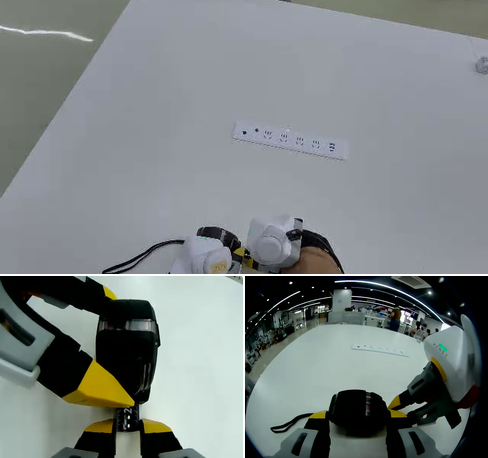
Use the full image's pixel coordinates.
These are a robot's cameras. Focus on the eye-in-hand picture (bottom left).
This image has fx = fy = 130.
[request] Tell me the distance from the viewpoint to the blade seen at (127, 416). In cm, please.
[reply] 11.3 centimetres
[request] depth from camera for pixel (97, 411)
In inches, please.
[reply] 5.3 inches
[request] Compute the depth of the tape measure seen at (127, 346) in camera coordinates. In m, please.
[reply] 0.078 metres
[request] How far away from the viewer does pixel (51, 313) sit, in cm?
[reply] 21.7 centimetres
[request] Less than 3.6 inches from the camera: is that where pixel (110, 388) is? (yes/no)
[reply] yes
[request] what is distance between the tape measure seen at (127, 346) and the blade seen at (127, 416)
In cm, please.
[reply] 7.0 centimetres
